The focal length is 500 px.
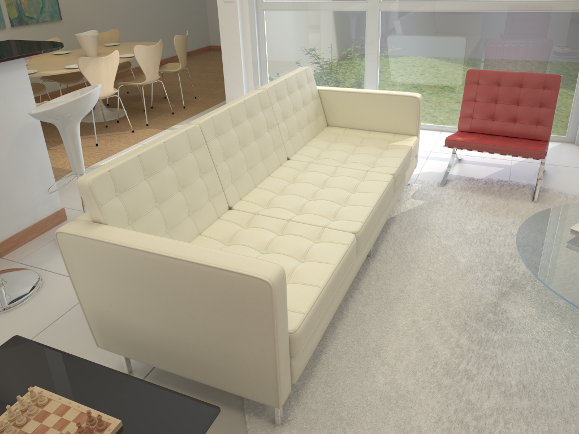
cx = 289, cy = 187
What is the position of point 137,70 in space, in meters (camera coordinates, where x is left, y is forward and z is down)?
(2.62, 8.63, -2.01)

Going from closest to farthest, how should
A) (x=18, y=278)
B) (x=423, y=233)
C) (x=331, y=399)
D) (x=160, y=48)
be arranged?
(x=331, y=399) → (x=18, y=278) → (x=423, y=233) → (x=160, y=48)

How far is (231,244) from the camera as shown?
2.44 meters

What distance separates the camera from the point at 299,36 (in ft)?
17.8

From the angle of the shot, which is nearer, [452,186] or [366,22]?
[452,186]

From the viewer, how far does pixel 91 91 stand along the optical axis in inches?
117

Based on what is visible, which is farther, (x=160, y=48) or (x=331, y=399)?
(x=160, y=48)

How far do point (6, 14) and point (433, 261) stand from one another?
6.14m

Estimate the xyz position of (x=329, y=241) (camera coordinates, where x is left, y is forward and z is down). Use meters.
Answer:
(-0.19, 2.42, 0.26)

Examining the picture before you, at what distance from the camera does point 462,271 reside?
289cm

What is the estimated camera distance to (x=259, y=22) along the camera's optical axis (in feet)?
18.2

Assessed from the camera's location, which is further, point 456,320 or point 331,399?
point 456,320

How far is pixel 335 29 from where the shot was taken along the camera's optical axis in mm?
5250

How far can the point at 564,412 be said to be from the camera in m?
1.99

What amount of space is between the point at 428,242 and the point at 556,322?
897mm

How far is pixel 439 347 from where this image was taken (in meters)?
2.33

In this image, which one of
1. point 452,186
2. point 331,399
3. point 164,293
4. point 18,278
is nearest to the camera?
point 164,293

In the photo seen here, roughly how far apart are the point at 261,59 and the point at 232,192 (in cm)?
330

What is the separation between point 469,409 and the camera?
2.01 m

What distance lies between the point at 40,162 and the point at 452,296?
9.10ft

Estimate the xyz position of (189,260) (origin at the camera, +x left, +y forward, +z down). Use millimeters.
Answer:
(347, 1740, 255)

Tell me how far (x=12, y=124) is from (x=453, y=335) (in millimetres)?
2886

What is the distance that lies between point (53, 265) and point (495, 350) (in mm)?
2568
